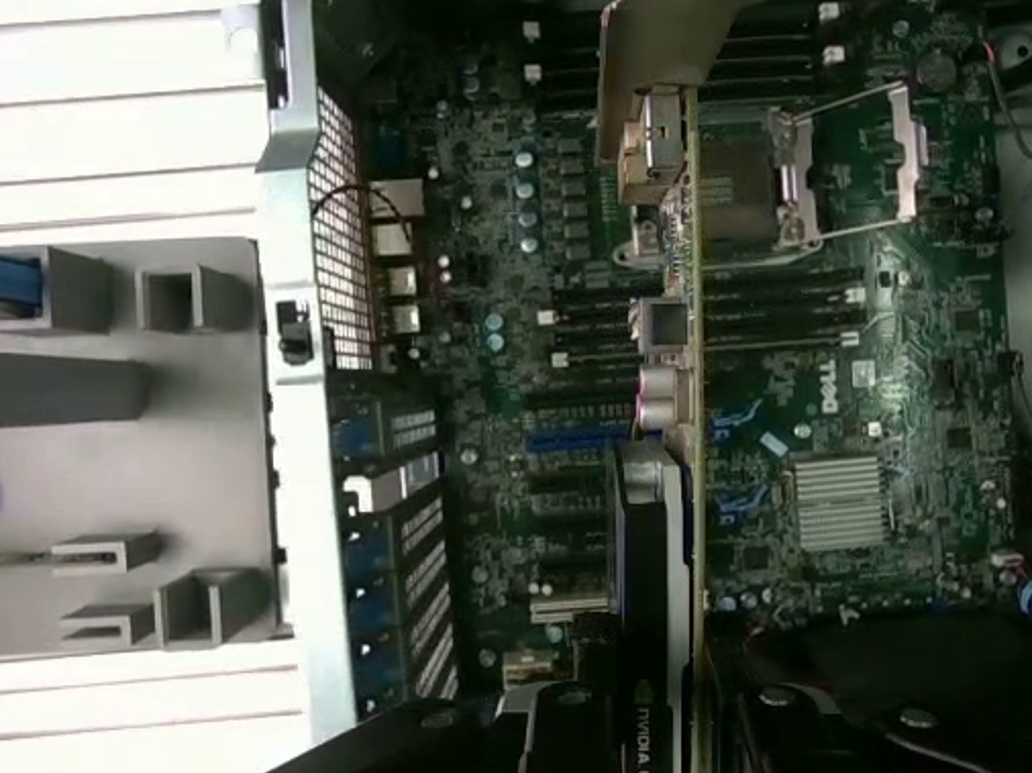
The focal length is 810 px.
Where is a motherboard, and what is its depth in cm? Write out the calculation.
Location: (841, 262)
Endpoints: (421, 369), (1004, 318)
Span in pixels = sqrt((1004 - 421)^2 + (369 - 318)^2) = 585 px
Physical span: about 29.2 cm
Distance = focal length * physical span / span in pixels = 810 * 29.2 / 585 = 40.4 cm
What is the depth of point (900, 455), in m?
0.401
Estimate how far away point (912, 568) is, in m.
0.403
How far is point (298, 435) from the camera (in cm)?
24.4
